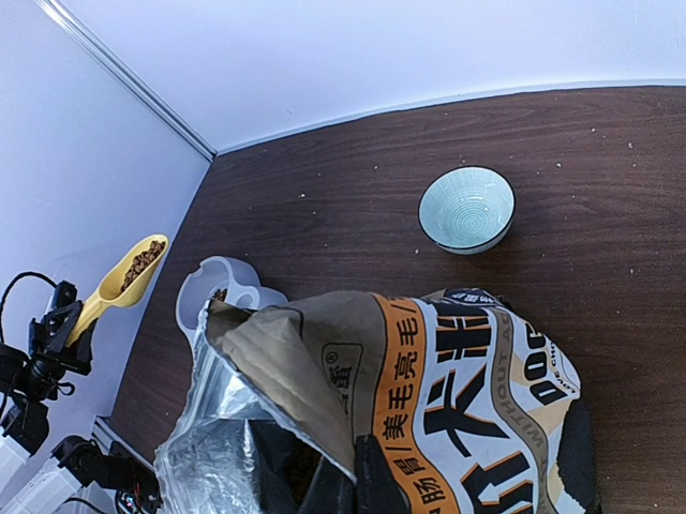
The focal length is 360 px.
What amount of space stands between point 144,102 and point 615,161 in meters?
0.966

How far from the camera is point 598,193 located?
1.216 ft

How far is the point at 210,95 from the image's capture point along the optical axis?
0.729 meters

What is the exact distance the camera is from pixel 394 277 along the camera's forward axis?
1.502 ft

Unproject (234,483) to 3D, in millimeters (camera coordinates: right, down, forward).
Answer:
(-59, 119, 157)

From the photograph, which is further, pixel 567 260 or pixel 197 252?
pixel 197 252

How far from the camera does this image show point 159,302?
2.281ft

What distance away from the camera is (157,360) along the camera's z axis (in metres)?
0.614

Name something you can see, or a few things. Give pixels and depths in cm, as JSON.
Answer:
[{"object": "small pale blue bowl", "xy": [466, 209], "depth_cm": 42.4}]

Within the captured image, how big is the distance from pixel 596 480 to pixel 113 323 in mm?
867

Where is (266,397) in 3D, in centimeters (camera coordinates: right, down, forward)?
(-2.1, 3.6, 8.5)

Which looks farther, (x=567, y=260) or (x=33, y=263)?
(x=33, y=263)

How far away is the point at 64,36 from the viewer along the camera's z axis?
540 millimetres

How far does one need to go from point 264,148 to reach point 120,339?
1.783 feet

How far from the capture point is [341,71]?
1.977 feet

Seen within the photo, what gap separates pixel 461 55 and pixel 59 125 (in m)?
0.802

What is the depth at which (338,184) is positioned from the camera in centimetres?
59.5

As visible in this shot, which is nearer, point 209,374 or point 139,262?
point 209,374
